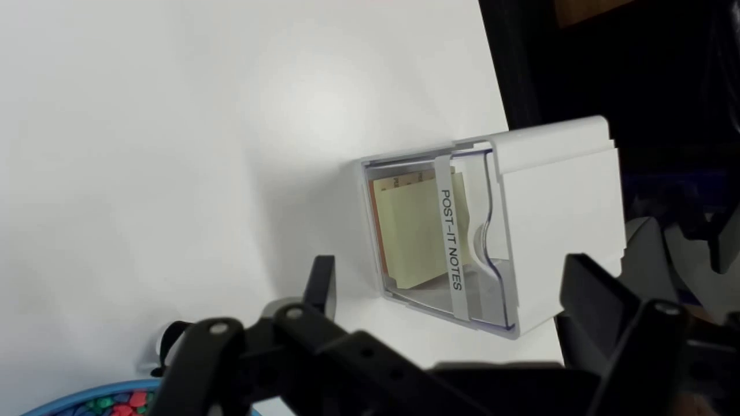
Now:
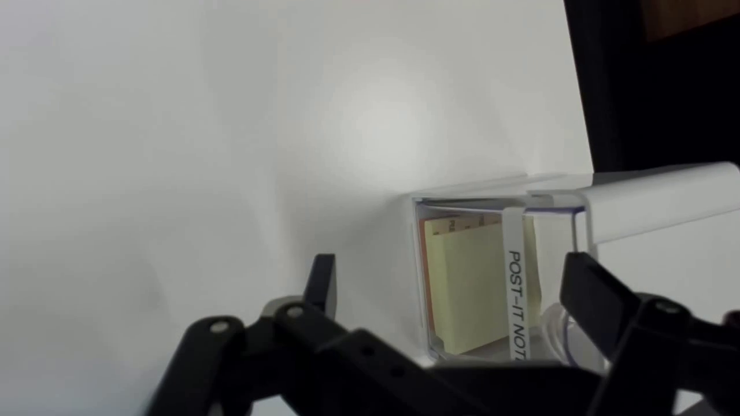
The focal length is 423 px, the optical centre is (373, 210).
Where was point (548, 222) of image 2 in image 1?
[469, 164]
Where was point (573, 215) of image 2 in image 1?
[485, 155]
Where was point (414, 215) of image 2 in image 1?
[364, 177]
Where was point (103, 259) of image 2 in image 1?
[97, 223]
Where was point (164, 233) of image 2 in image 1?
[149, 199]
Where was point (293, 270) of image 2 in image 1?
[264, 228]
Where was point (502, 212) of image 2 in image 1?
[433, 161]
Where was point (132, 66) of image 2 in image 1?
[109, 52]
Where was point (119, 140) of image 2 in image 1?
[102, 118]
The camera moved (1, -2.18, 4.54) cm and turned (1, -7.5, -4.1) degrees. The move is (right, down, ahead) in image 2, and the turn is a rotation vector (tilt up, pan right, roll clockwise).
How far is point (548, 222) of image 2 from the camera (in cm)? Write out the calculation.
Match in image 1: (469, 164)
Lens distortion: small
Corrected for the turn = (469, 164) rotated by (-1, 7.5, 4.1) degrees = (532, 179)
Parallax in y = 179 − 222 = -43 px
Pixels from centre = 179 − 210 = -31 px
Depth = (focal length × move down − pixels from centre × move ahead) ÷ parallax = (423 × (-2.18) − (-31) × 4.54) ÷ (-43) = (-922.14 − (-140.74)) ÷ (-43) = -781.4 ÷ (-43) = 18.2 cm
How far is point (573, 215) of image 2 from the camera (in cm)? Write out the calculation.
Match in image 1: (485, 155)
Lens distortion: small
Corrected for the turn = (485, 155) rotated by (-1, 7.5, 4.1) degrees = (550, 171)
Parallax in y = 171 − 215 = -44 px
Pixels from centre = 171 − 210 = -39 px
Depth = (focal length × move down − pixels from centre × move ahead) ÷ parallax = (423 × (-2.18) − (-39) × 4.54) ÷ (-44) = (-922.14 − (-177.06)) ÷ (-44) = -745.08 ÷ (-44) = 16.9 cm
